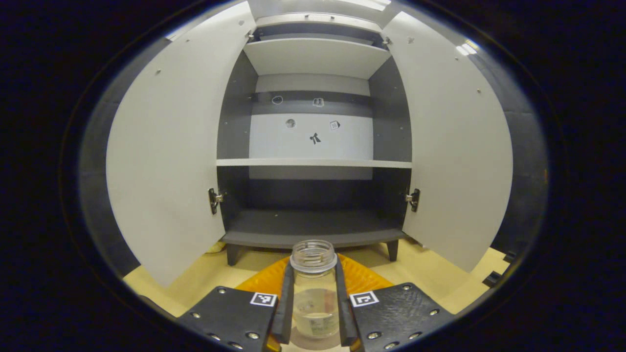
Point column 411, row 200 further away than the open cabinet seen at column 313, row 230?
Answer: no
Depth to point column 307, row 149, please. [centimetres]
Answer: Point column 307, row 149 lies at roughly 61.1 cm from the camera.
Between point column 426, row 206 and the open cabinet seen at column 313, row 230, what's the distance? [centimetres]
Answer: The segment joining point column 426, row 206 and the open cabinet seen at column 313, row 230 has a length of 30.0 cm.
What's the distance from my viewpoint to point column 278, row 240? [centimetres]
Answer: In this image, the depth of point column 278, row 240 is roughly 34.7 cm.
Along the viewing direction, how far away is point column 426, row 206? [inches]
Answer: The distance from the camera to point column 426, row 206 is 11.0 in.
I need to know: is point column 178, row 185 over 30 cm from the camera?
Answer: no
